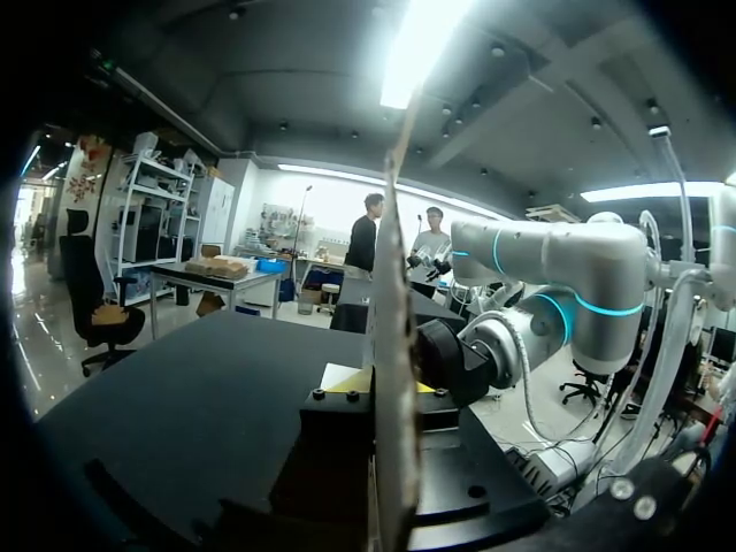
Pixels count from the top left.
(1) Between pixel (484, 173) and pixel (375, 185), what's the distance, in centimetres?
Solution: 238.5 centimetres
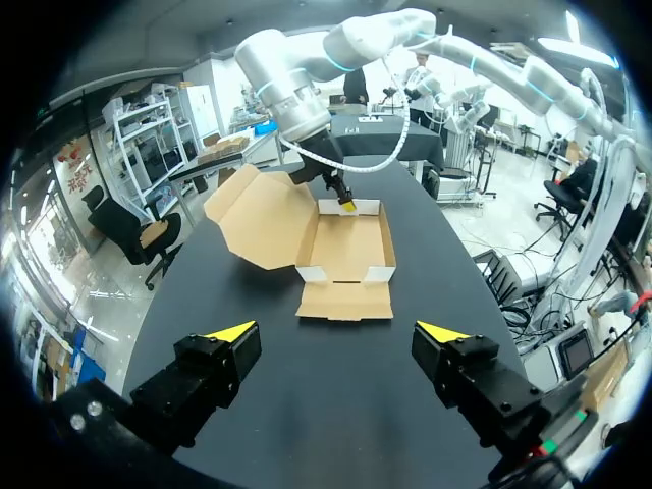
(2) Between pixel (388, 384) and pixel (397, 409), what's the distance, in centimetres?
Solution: 3.7 centimetres
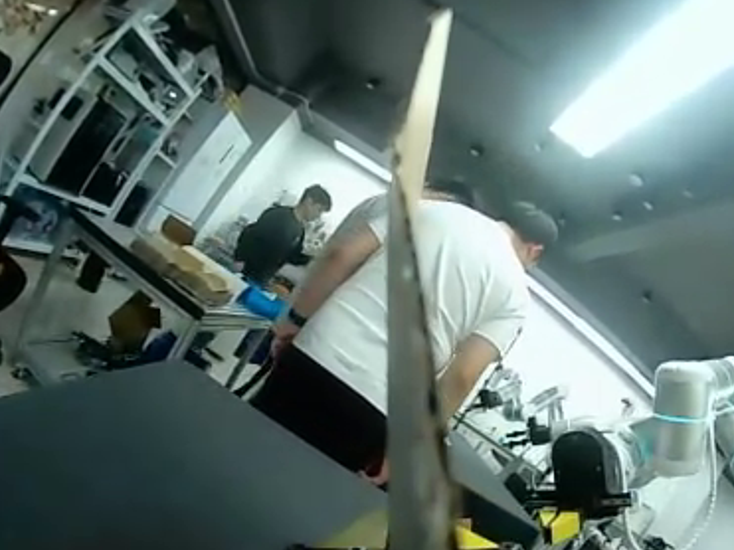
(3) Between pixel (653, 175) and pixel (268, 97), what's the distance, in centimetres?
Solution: 395.6 centimetres
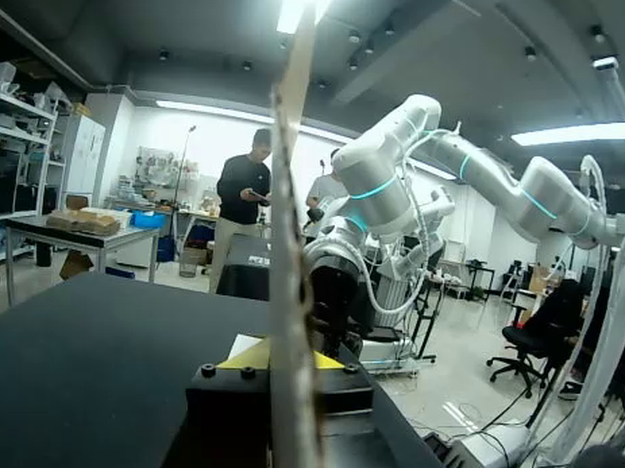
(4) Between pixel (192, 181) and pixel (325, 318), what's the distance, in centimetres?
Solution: 467.1 centimetres
